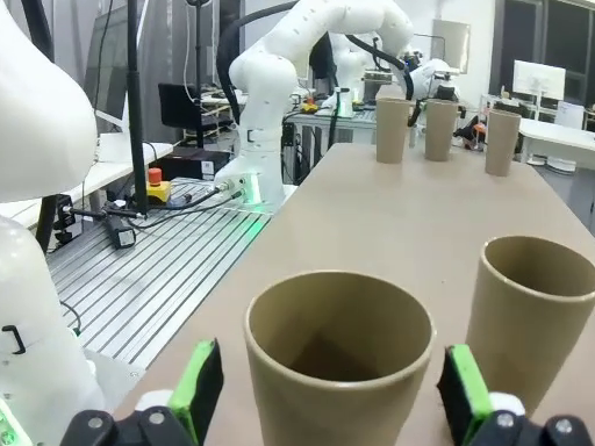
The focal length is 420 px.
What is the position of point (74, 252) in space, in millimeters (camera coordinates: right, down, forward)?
(-500, 67, 842)

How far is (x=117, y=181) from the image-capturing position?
1.097m

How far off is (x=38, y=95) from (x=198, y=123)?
112.66 inches

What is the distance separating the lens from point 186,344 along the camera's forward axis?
39.9 cm

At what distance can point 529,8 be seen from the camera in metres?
4.630

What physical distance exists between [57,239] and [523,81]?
514.5cm

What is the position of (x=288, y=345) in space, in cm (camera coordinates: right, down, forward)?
(-0.5, 6.7, 22.2)

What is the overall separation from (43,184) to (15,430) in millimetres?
286

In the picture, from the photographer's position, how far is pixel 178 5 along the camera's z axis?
4.399 m

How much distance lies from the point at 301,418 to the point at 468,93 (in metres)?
6.177

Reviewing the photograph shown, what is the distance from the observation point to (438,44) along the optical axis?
17.153ft

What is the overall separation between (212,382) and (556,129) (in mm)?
2311

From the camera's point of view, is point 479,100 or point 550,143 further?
point 479,100

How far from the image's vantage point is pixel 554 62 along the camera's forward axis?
15.701ft

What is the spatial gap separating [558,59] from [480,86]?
4.189 ft

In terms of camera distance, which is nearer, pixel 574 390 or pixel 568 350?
pixel 568 350

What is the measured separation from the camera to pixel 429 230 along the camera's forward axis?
0.663 metres

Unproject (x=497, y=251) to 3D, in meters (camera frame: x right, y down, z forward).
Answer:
(0.142, 0.020, 0.270)

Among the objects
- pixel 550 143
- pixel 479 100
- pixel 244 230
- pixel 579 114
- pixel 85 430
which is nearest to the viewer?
pixel 85 430

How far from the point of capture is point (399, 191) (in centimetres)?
84.2

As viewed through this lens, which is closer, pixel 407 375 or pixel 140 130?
pixel 407 375

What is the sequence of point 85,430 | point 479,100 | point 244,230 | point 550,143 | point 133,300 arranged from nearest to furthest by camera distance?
point 85,430 < point 133,300 < point 244,230 < point 550,143 < point 479,100

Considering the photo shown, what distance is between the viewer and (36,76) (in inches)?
10.64
